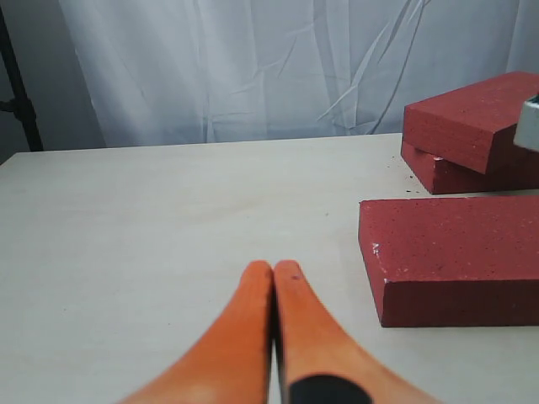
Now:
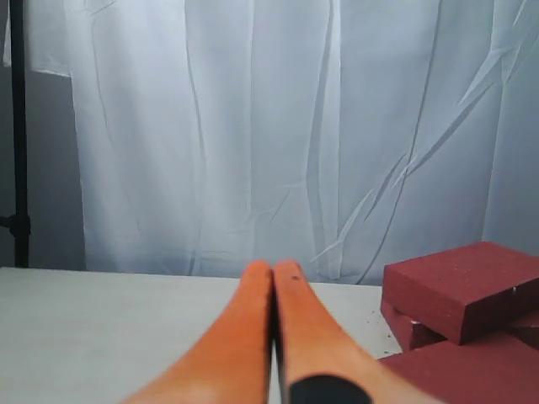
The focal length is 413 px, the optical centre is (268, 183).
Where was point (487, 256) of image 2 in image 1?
[516, 83]
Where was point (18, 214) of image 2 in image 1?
[17, 98]
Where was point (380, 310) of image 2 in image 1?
[400, 154]
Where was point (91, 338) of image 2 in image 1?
[118, 206]
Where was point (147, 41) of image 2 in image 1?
out of view
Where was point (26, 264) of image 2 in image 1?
[40, 146]
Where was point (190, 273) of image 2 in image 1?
[205, 138]
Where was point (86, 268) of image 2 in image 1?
[103, 142]
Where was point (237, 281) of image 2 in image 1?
[253, 141]
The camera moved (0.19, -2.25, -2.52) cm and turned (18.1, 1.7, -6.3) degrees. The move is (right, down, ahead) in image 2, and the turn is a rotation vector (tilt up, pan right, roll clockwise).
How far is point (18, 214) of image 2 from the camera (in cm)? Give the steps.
In image 1: (17, 98)
Lens distortion: small
Without the rotation = (17, 98) rotated by (-18.1, -1.7, 6.3) degrees = (10, 202)
Disparity in y = 202 − 214 = -12 px
Pixels from centre = 202 − 183 = 19 px
Depth = (focal length × move down − pixels from centre × move ahead) ÷ disparity = (413 × (-2.25) − 19 × (-2.52)) ÷ (-12) = (-929.25 − (-47.88)) ÷ (-12) = -881.37 ÷ (-12) = 73.4 cm
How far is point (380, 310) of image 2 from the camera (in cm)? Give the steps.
In image 1: (400, 154)
Lens distortion: small
Without the rotation = (400, 154) rotated by (-18.1, -1.7, 6.3) degrees = (386, 301)
Disparity in y = 301 − 310 = -9 px, too small to triangulate
Depth ≈ 63.0 cm
